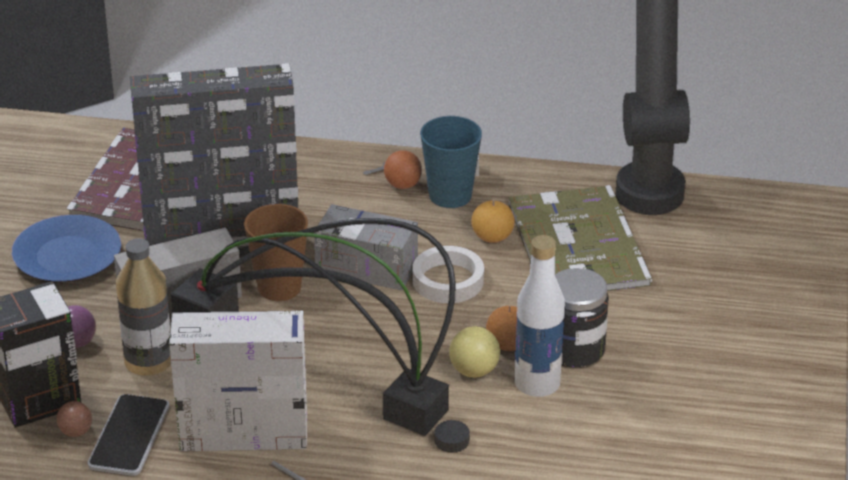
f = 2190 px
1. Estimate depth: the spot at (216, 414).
I'd say 9.0ft.
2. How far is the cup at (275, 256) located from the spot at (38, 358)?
About 1.2ft, straight-line.
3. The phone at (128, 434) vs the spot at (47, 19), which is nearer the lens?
That's the phone at (128, 434).
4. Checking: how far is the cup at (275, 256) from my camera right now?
The camera is 9.7ft from the cup at (275, 256).
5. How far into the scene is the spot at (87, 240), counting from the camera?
Roughly 10.3ft.
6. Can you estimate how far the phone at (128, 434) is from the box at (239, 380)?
~0.6ft
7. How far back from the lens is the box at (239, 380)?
Its depth is about 8.9ft.
